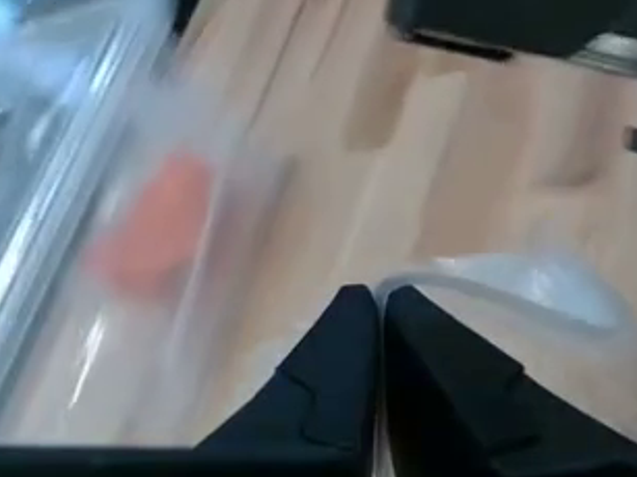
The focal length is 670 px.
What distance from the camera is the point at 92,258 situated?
0.455m

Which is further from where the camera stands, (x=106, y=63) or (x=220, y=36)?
(x=220, y=36)

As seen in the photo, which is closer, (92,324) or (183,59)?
(92,324)

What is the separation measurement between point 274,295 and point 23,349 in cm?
15.7

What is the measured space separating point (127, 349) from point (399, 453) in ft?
1.308

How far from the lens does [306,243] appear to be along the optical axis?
41.6 centimetres

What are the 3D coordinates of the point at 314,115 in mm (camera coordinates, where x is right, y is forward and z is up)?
(-3, 466, 86)

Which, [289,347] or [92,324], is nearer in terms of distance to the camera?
[289,347]

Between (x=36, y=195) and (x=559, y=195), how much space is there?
25.0 centimetres

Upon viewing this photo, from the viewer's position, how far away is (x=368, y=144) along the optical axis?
425 millimetres

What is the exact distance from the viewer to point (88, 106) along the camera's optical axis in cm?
31.3

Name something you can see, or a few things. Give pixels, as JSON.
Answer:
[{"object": "clear bag", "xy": [442, 283]}]

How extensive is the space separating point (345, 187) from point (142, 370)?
17.9cm

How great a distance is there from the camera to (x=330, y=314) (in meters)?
0.092

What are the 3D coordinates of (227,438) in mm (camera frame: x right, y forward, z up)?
(-8, 61, -18)

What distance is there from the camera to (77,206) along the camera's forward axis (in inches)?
11.88

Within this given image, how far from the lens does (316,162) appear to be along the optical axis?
44.4cm

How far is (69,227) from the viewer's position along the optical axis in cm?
30.0
